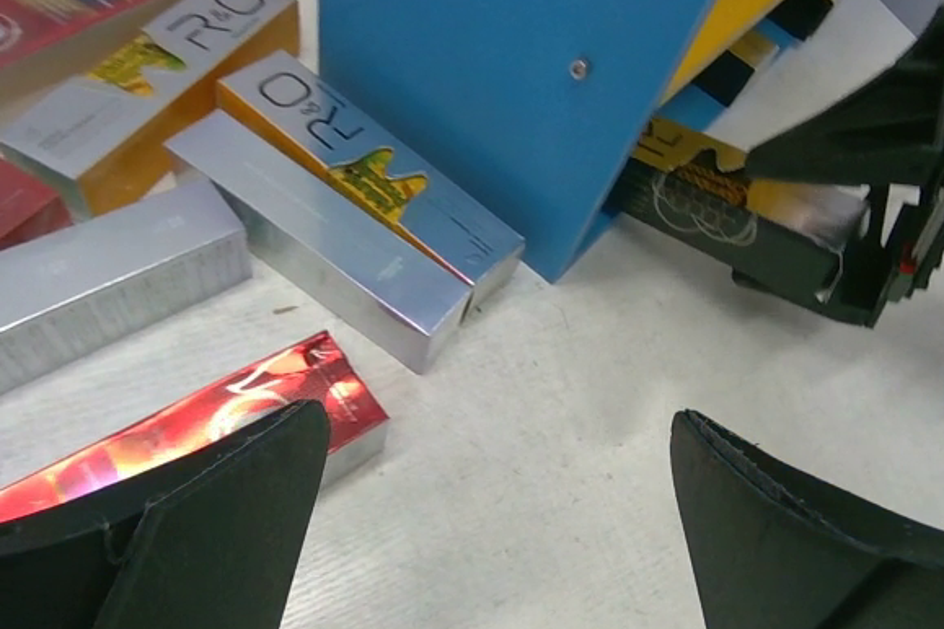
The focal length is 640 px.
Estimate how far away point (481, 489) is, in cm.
32.0
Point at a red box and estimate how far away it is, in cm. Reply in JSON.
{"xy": [35, 211], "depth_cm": 28.6}
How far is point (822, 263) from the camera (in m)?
0.350
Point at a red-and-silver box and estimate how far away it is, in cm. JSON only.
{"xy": [305, 372], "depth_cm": 28.3}
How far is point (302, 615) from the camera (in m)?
0.273
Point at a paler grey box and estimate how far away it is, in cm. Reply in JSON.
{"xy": [400, 299], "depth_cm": 31.0}
